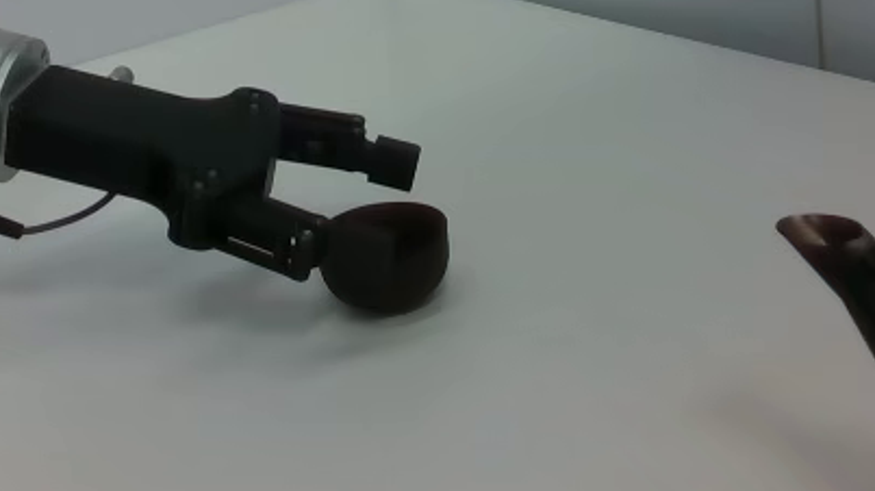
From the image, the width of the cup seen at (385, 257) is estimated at 4.8 centimetres.
